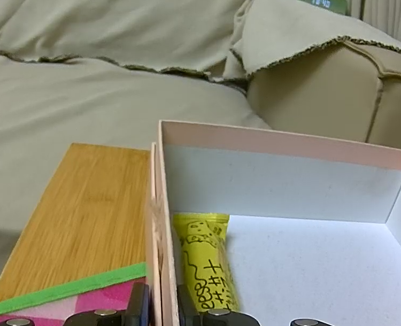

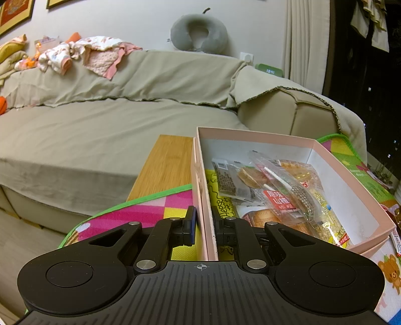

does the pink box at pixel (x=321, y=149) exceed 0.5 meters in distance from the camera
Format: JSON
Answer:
{"estimate": false}
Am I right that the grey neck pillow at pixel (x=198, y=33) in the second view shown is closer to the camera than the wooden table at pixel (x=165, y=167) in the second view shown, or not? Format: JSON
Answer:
{"estimate": false}
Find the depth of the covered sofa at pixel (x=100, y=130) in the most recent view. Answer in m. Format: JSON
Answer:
{"estimate_m": 0.534}
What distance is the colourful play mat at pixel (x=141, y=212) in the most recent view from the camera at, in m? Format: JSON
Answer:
{"estimate_m": 0.198}
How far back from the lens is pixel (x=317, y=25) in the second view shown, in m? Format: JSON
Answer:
{"estimate_m": 0.534}
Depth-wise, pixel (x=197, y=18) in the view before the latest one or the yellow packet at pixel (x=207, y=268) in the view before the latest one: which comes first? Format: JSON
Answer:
{"estimate": "yellow packet at pixel (x=207, y=268) in the view before the latest one"}
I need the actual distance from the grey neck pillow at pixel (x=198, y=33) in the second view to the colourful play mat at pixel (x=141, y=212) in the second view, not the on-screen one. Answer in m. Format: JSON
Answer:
{"estimate_m": 1.087}
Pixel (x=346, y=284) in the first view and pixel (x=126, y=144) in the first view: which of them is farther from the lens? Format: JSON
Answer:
{"estimate": "pixel (x=126, y=144) in the first view"}
